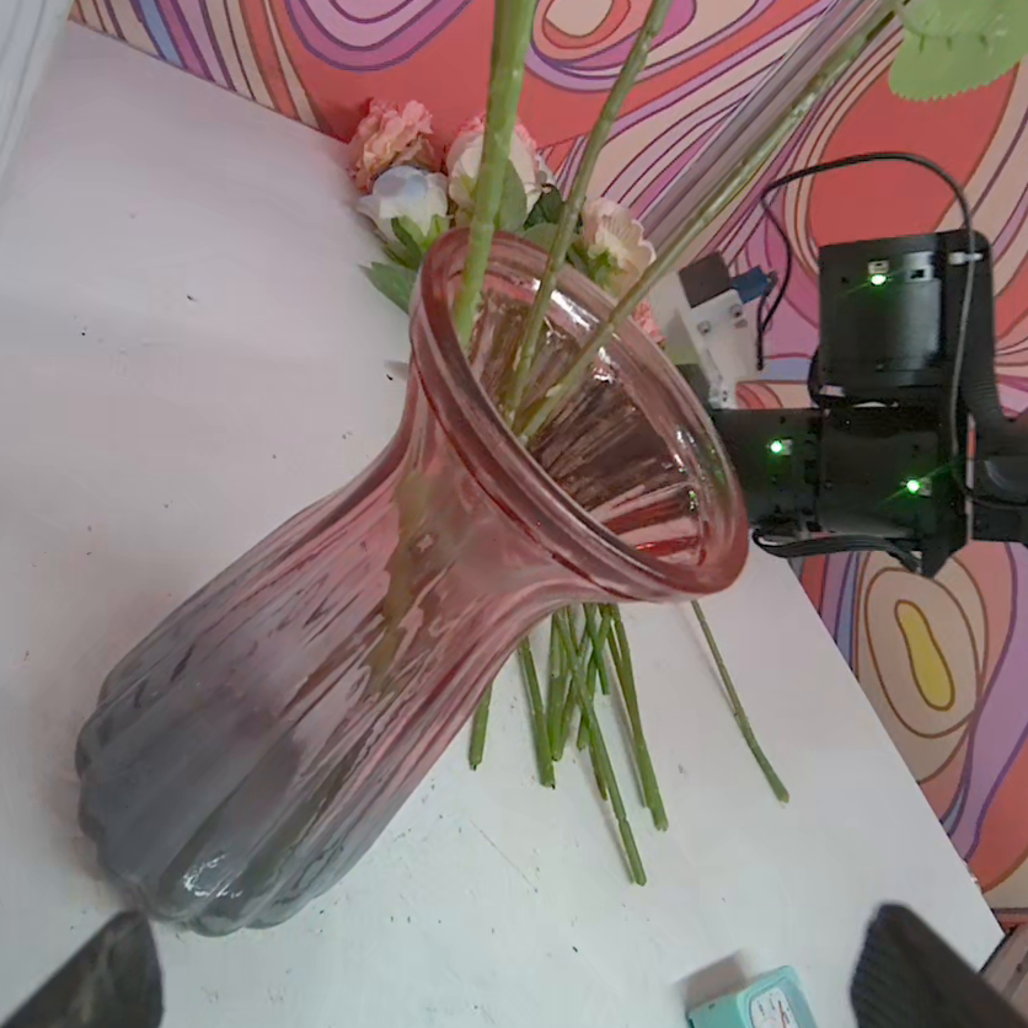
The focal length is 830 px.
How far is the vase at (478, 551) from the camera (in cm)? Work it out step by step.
True size ≈ 21.3 cm
Opposite edges: (194, 926), (642, 336)
Size in the image = sqrt((642 - 194)^2 + (926 - 336)^2) = 741 px
Depth = focal length * true size / size in the image = 830 * 21.3 / 741 = 23.9 cm
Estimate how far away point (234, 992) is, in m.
0.273
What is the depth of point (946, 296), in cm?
34.3
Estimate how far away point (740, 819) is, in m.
0.507
